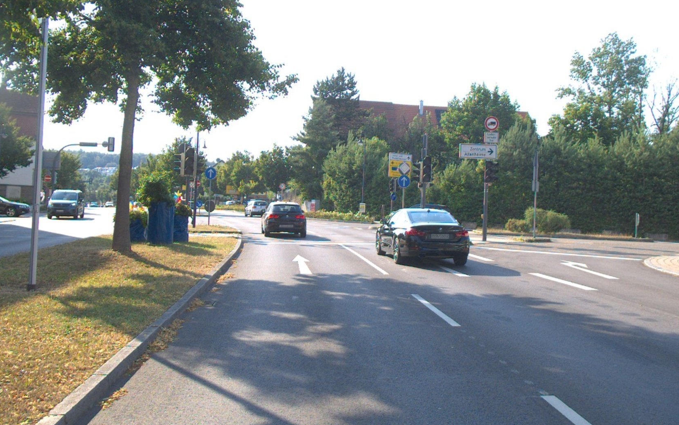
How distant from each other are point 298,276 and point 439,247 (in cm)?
406

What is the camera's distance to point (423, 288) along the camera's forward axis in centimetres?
1197

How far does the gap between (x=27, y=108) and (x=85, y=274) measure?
64.2 metres

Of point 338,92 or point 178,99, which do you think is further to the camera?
point 338,92

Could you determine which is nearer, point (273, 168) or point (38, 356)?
point (38, 356)

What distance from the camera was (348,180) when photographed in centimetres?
5779

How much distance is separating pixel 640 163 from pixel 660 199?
2473 millimetres

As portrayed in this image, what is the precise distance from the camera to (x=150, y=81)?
1849 centimetres

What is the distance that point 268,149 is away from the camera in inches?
2785

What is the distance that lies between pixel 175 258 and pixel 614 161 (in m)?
35.4

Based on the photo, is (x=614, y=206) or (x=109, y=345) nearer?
(x=109, y=345)

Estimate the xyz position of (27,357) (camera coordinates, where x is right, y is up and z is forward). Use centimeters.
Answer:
(-273, -121, 575)

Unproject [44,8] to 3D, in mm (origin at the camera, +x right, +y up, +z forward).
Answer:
(-3169, 2082, 6977)

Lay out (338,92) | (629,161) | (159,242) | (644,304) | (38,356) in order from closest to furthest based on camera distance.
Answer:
(38,356) < (644,304) < (159,242) < (629,161) < (338,92)

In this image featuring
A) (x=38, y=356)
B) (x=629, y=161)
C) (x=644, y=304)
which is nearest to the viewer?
(x=38, y=356)

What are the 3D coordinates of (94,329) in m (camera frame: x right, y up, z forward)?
(-2.64, -1.20, 7.08)

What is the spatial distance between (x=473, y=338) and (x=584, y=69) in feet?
223

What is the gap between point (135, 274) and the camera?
1242 centimetres

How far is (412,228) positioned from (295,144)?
56939mm

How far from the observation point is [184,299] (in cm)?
929

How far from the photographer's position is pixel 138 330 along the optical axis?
23.3 ft

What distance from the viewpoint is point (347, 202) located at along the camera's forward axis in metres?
58.3

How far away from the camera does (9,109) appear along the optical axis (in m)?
57.0
